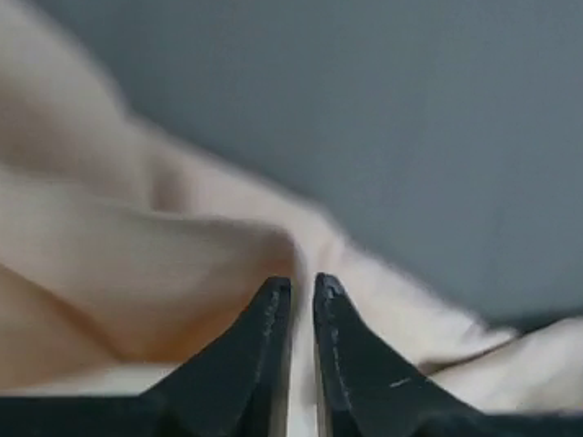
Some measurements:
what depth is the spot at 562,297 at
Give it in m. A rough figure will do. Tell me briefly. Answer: It's roughly 0.49 meters from the lens.
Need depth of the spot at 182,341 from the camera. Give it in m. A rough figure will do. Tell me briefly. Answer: Around 0.22 meters.
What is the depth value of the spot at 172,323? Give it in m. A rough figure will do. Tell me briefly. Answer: I'd say 0.21 meters.
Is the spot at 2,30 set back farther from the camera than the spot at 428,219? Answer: No.
